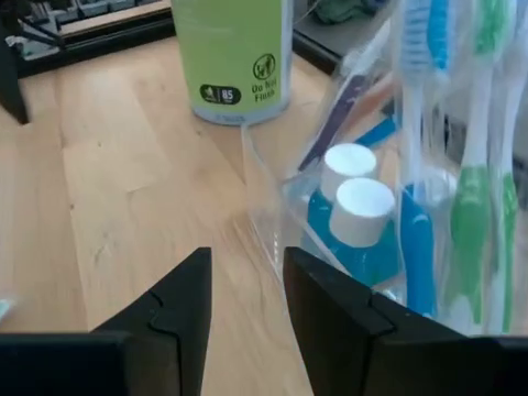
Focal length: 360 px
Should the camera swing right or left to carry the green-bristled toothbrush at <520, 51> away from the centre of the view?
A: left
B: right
A

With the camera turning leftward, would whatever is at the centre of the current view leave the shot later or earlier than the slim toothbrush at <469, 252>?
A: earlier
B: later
B

